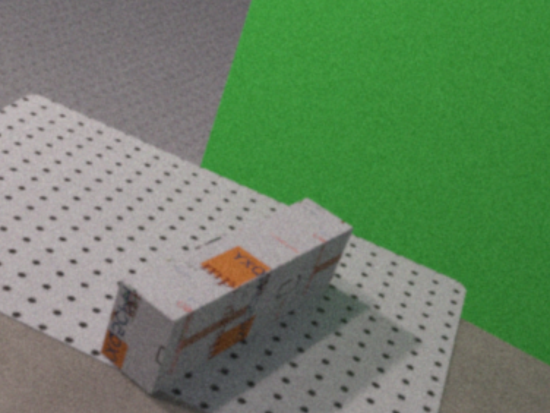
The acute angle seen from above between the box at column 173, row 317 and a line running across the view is 54°.
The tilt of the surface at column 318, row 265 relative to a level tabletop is 90°.
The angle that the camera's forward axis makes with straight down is 62°.
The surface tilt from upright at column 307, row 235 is 90°.
